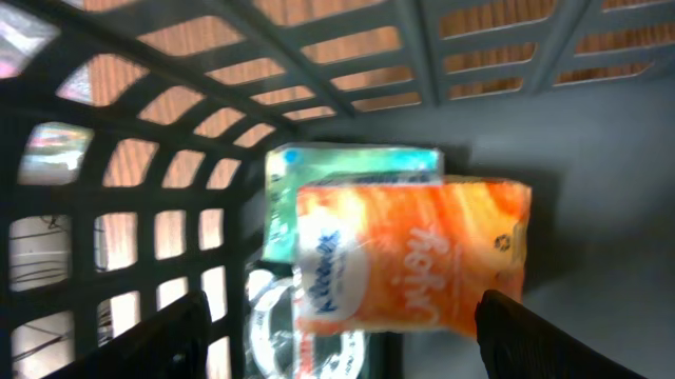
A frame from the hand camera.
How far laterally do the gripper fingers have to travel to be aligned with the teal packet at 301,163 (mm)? Something like 15 millimeters left.
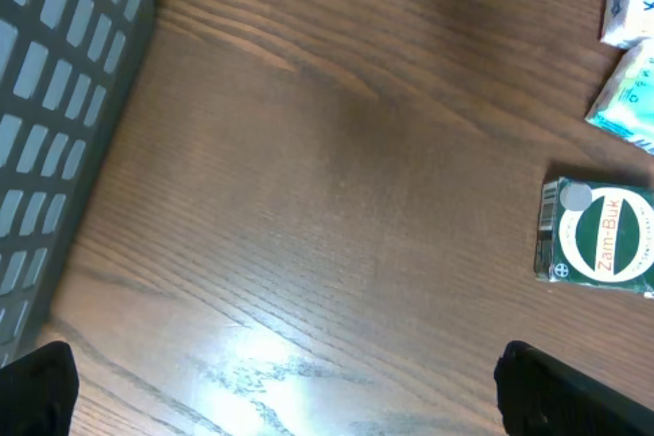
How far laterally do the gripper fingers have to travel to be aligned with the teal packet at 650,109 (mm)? Something like 217 millimeters right.
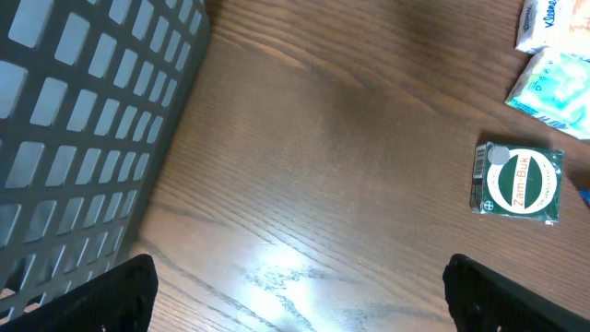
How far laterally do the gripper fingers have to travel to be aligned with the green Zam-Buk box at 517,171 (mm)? Something like 191 millimeters right.
